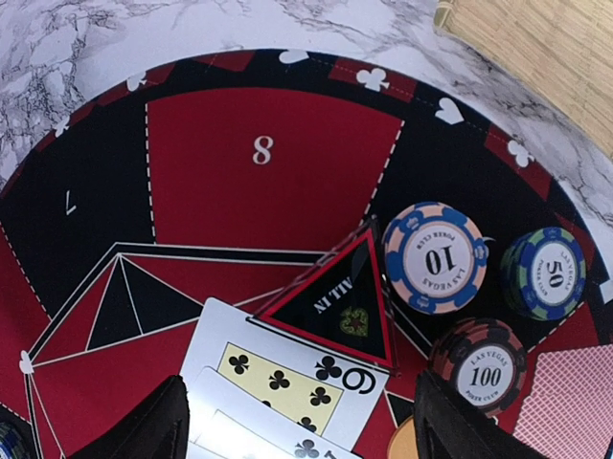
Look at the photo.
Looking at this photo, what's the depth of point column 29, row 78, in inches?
7.1 inches

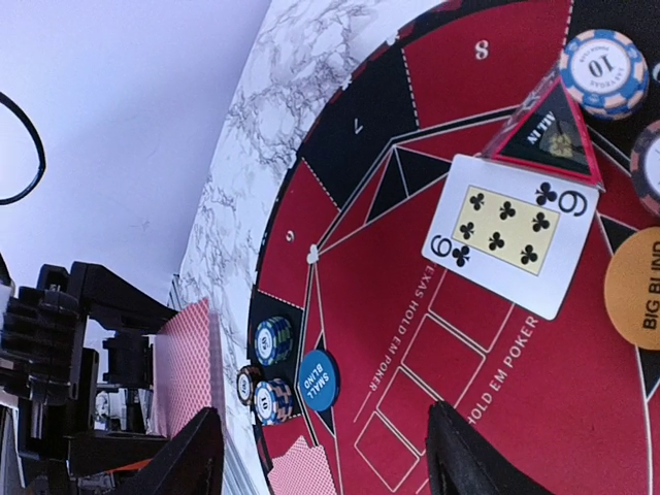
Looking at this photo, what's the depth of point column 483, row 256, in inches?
6.7 inches

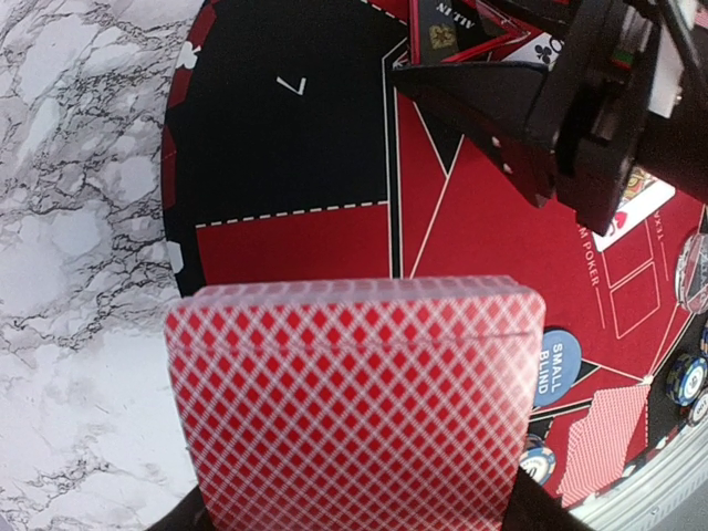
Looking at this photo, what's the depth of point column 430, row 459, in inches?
2.4 inches

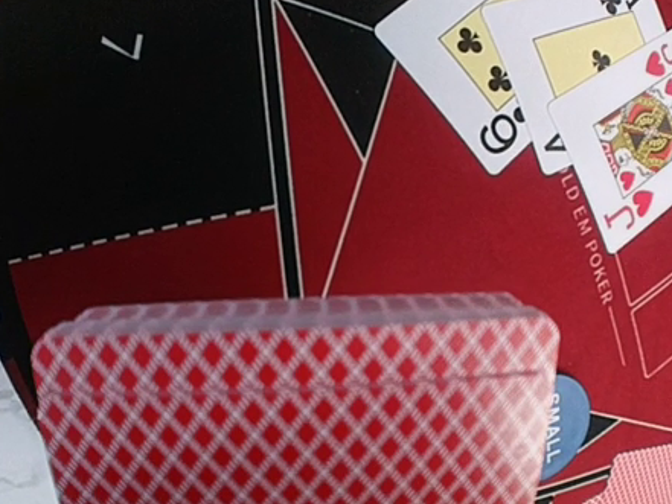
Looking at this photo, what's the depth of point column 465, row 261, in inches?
6.7 inches

